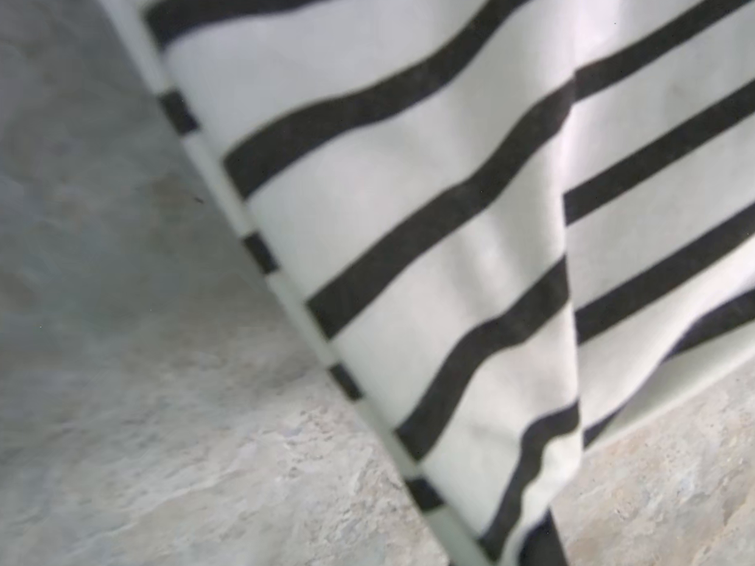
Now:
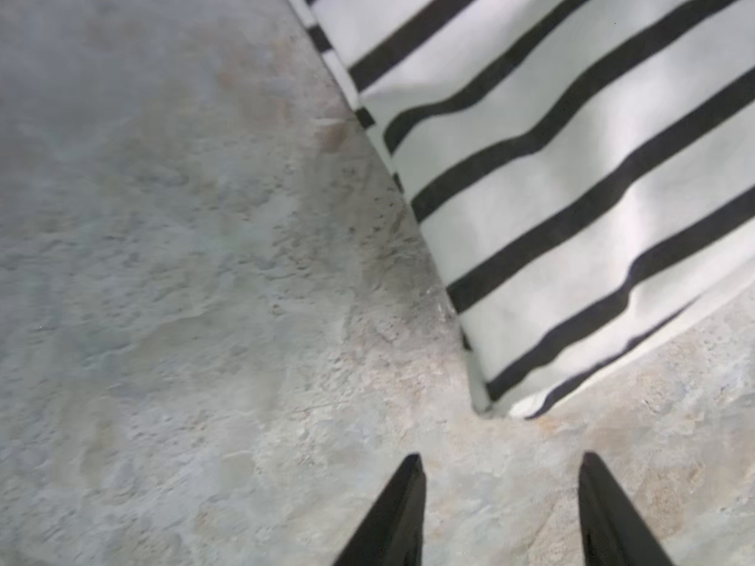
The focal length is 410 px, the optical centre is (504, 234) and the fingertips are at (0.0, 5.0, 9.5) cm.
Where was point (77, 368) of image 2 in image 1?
[58, 556]
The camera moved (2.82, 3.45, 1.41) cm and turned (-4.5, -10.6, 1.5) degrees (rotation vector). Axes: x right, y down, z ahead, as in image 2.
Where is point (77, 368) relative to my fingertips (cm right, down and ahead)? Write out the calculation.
In image 1: (58, 556)
Lens distortion: small
Without the rotation = (58, 556) rotated by (4.5, 10.6, -1.5) degrees = (220, 473)
Parallax in x = 220 - 77 = 143 px
Pixels from centre = 220 - 504 = -284 px
Depth = (focal length · move right - pixels from centre · move ahead) / parallax = (410 · 2.82 - (-284) · 1.41) / 143 = (1156.2 - (-400.44)) / 143 = 1556.64 / 143 = 10.9 cm
Right of the camera ≈ -11.4 cm
Down from the camera ≈ 3.3 cm
Offset = (right, down, depth) - fingertips = (-11.4, 3.3, 10.9) - (0.0, 5.0, 9.5) = (-11.4, -1.7, 1.4) cm
Between the fingers? no
